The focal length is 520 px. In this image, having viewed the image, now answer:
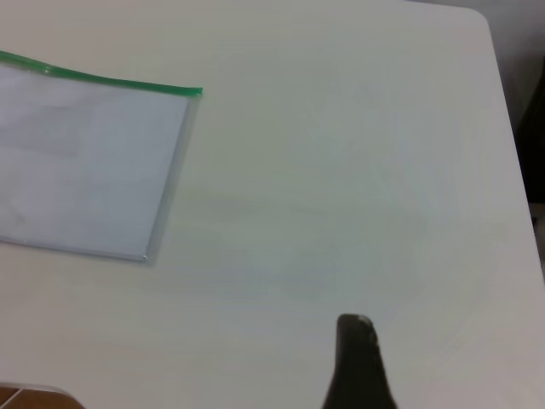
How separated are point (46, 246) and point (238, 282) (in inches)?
7.37

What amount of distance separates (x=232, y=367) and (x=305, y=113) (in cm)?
30.5

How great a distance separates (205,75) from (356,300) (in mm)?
327

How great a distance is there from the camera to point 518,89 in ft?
2.881

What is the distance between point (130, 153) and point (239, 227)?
0.148 meters

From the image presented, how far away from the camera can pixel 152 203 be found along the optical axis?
53.4 cm

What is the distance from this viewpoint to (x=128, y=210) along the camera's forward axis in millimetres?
528

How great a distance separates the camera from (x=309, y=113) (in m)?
0.611

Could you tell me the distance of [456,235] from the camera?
0.538m

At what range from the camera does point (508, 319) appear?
0.494 metres

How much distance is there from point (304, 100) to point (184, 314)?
0.967ft

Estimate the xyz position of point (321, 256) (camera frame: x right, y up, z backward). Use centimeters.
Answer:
(5.3, -4.8, -51.5)

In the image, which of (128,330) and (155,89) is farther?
(155,89)

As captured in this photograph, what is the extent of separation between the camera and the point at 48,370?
0.444 meters

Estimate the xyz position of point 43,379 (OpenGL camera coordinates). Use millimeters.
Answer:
(-189, -144, -440)

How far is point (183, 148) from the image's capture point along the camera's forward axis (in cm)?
57.2

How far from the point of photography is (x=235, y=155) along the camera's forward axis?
0.572 metres

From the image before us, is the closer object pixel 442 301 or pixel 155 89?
pixel 442 301

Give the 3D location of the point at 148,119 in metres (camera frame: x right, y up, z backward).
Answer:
(-0.135, 0.101, -0.589)

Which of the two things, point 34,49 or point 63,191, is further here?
point 34,49

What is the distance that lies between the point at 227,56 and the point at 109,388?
0.410m
